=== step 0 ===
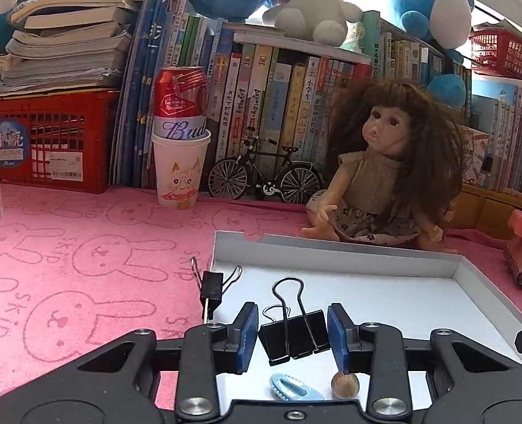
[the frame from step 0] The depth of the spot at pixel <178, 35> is 0.401 m.
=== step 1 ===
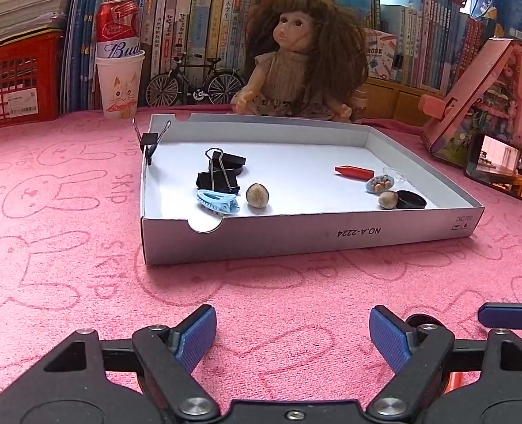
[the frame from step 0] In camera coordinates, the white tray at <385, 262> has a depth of 0.340 m.
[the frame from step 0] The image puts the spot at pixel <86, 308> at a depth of 0.230 m.
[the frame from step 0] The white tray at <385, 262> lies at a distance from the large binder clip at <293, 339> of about 0.235 m.
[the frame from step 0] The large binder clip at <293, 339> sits 0.139 m from the camera.
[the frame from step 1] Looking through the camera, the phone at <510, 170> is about 0.414 m away.
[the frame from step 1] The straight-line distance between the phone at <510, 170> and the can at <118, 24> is 0.626 m.
